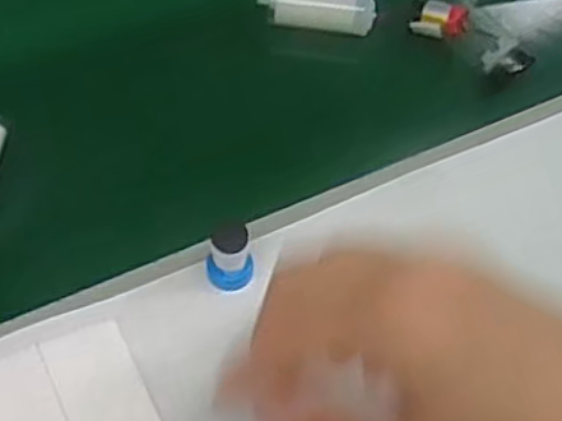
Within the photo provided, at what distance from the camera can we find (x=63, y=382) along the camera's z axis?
30.6 centimetres

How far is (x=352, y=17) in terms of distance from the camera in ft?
1.359

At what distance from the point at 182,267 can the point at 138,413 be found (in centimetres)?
6.2

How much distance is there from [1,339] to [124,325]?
0.149 ft

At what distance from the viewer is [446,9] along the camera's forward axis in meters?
0.412

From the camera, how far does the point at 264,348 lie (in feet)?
0.869

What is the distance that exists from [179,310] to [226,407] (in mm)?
68

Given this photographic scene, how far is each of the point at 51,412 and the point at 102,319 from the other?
0.040m

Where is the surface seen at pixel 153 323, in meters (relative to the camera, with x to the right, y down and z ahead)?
(-0.049, 0.044, 0.324)

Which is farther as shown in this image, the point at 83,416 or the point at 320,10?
the point at 320,10

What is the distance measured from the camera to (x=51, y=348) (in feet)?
1.026

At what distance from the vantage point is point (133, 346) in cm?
31.9

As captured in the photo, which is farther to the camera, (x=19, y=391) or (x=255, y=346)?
(x=19, y=391)

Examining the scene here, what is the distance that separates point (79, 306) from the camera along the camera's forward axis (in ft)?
1.072

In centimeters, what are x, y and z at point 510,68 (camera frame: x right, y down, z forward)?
(10.7, -6.7, 39.3)

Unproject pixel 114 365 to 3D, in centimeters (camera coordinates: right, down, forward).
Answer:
(-6.2, 5.8, 31.4)

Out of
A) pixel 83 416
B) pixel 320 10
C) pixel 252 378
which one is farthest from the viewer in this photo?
pixel 320 10

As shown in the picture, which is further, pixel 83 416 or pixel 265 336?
pixel 83 416

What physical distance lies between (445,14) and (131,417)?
0.795ft

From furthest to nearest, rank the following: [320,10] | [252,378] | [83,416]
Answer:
[320,10]
[83,416]
[252,378]

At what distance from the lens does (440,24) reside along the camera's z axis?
41.3 centimetres

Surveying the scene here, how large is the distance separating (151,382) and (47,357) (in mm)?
39

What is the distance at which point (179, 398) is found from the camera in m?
0.309
